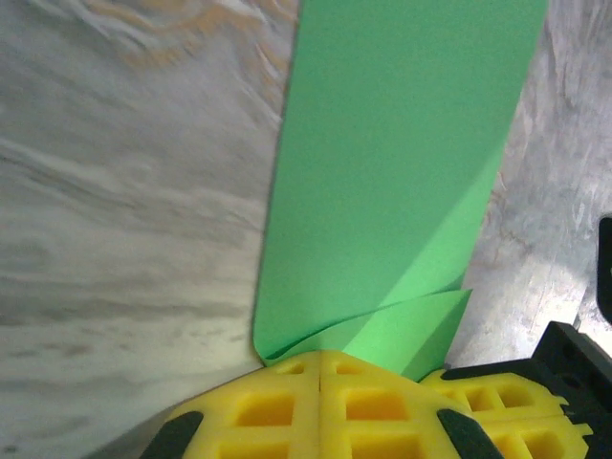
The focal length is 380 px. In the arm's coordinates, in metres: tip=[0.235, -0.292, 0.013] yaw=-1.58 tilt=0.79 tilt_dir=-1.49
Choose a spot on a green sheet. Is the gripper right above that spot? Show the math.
Green sheet: pixel (404, 88)
Going straight down, the gripper lands at: (312, 368)
Gap right in the picture: about 0.028 m
Gap up in the picture: about 0.065 m
Picture right, in the arm's axes = (cos(yaw), sin(yaw)) = (cos(-1.58), sin(-1.58)) = (-0.009, -1.000)
Picture up, in the arm's axes = (-sin(yaw), cos(yaw)) = (1.000, -0.009)
Move = gap right * picture right + gap up * picture up = 0.028 * (-0.009, -1.000) + 0.065 * (1.000, -0.009) = (0.065, -0.029) m
New position = tip + move = (0.235, -0.292) + (0.065, -0.029) = (0.300, -0.321) m
Length of the move = sqrt(0.065^2 + (-0.029)^2) = 0.071 m
Lined up (within 0.02 m)? 0.071 >= 0.02, so no
